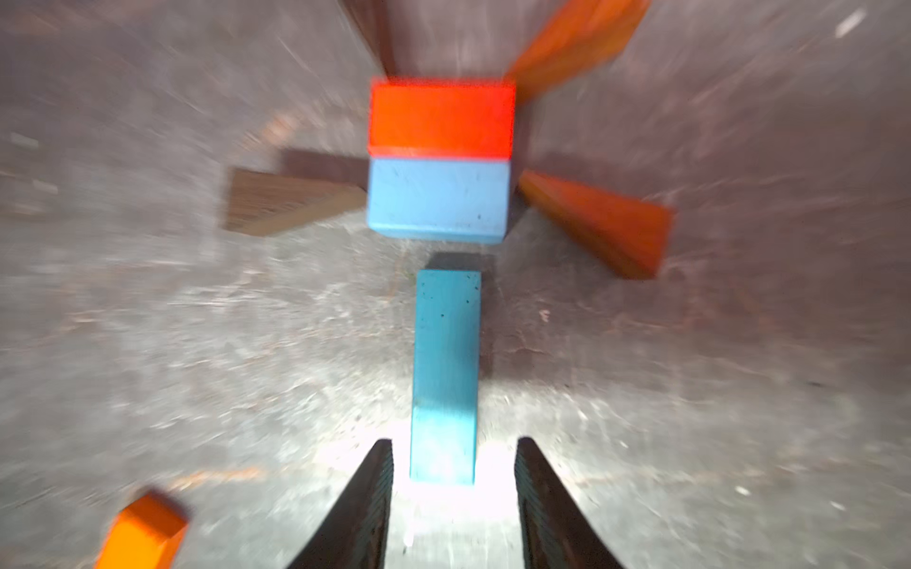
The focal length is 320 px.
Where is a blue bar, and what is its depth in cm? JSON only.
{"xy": [446, 375], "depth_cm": 14.3}
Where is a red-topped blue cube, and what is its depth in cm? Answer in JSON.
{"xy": [440, 160], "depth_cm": 13.0}
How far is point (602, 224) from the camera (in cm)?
12.3
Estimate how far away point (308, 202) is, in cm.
13.5
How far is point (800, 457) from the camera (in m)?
0.141
